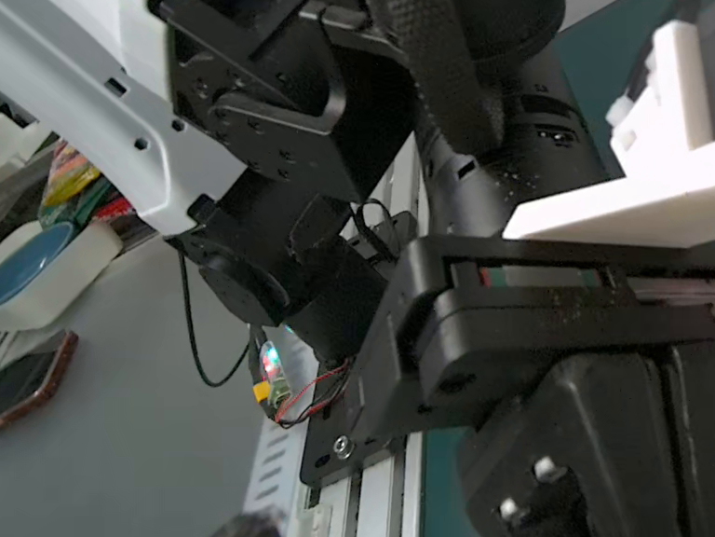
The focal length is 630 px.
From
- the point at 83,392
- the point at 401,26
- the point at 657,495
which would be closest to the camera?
the point at 657,495

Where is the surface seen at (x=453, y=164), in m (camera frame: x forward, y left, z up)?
(0.179, -0.028, 0.028)

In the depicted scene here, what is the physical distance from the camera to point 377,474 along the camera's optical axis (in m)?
0.399

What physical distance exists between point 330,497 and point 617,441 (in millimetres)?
315

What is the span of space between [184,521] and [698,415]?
1.380 feet

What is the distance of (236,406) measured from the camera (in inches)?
20.96

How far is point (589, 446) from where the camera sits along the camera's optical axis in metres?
0.123

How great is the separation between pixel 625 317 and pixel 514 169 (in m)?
0.055

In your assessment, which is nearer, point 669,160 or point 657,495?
point 669,160

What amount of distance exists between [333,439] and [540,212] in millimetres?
318

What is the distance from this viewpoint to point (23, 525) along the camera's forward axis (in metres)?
0.613

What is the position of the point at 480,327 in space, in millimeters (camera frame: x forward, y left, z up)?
(125, -25, -11)

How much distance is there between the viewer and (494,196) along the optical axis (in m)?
0.165

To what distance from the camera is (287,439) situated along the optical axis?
0.469m

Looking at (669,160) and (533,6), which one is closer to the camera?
(669,160)

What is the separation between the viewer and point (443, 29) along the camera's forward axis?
0.149 meters

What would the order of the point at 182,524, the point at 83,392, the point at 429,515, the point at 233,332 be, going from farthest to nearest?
the point at 83,392, the point at 233,332, the point at 182,524, the point at 429,515

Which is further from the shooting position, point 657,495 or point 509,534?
point 509,534

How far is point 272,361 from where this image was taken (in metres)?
0.494

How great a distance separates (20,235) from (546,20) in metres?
0.918

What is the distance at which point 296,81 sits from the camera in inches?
8.66

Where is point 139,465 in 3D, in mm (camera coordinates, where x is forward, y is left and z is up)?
(564, 149, -134)
